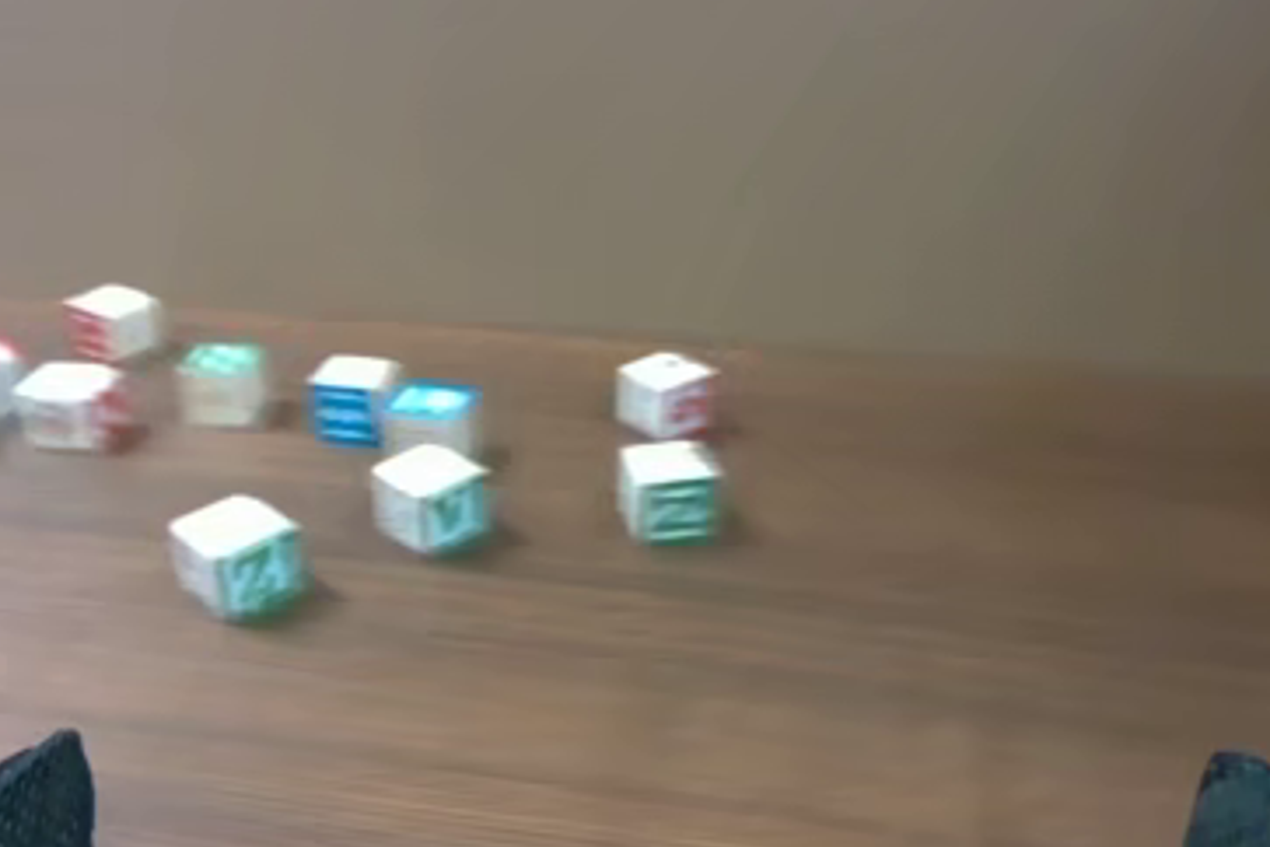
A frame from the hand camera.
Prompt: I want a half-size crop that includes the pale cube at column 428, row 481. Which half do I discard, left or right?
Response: right

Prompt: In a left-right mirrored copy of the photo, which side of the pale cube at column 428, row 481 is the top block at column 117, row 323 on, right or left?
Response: right

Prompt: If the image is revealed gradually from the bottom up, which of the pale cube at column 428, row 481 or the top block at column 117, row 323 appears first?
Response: the pale cube

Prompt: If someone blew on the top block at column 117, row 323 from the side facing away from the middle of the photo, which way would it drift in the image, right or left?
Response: right

